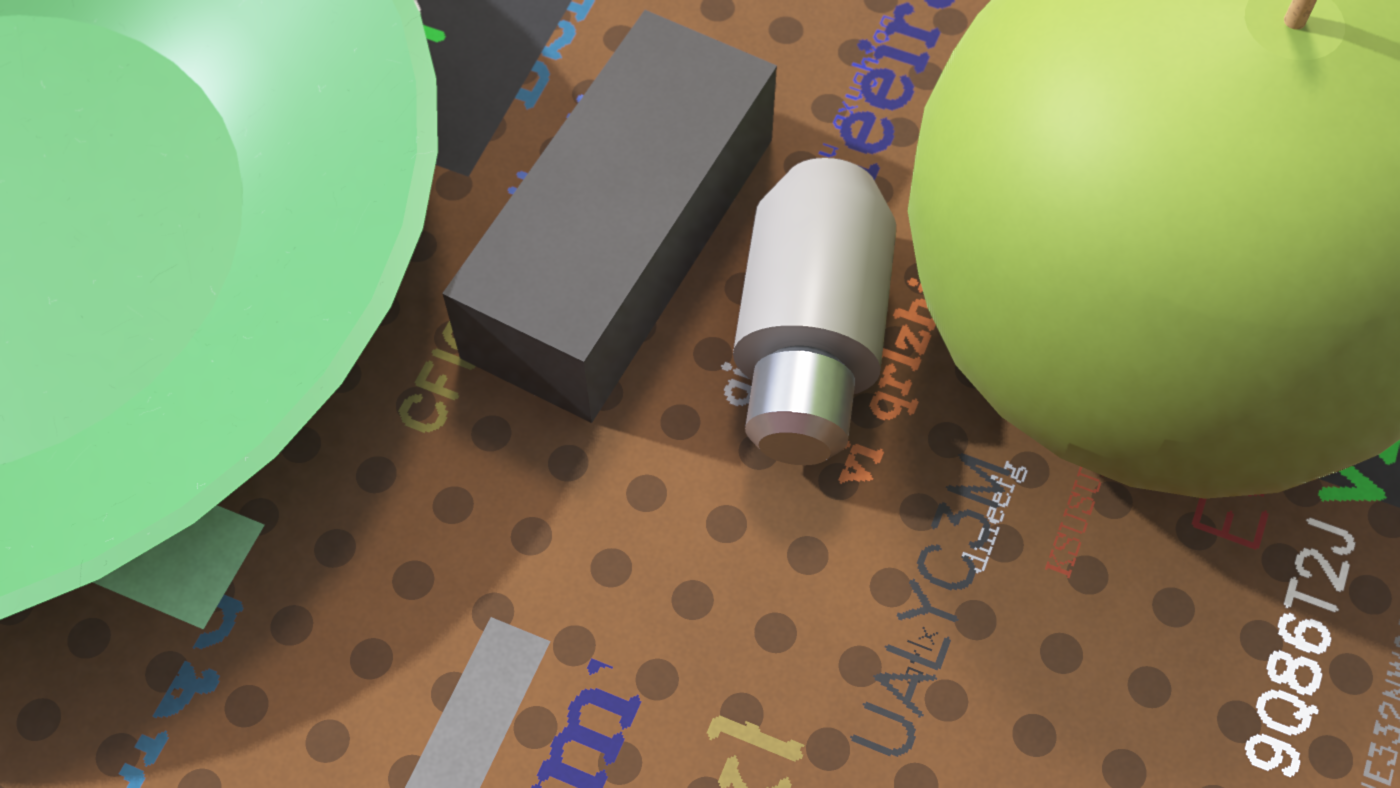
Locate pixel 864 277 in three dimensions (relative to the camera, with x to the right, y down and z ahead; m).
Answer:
(0.024, -0.017, 0.236)

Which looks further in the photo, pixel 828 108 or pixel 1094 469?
pixel 828 108

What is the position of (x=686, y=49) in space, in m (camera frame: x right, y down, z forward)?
(-0.002, -0.054, 0.255)

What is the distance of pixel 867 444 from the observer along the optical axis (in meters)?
0.245

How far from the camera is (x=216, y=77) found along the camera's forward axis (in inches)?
10.63

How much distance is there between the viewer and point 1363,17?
190 mm

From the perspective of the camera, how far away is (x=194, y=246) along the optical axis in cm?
25.7

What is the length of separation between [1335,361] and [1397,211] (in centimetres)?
1.8

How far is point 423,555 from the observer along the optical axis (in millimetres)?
237

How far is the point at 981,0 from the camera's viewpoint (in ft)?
0.934

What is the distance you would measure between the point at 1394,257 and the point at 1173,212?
2.5cm

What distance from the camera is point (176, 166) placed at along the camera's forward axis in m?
0.264

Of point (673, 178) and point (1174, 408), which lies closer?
point (1174, 408)

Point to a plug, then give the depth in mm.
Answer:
[814, 307], 231 mm

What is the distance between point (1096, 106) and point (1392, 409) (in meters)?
0.052

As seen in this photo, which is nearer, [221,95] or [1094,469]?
[1094,469]

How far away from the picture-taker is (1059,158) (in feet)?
0.631

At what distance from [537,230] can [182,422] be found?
5.8cm
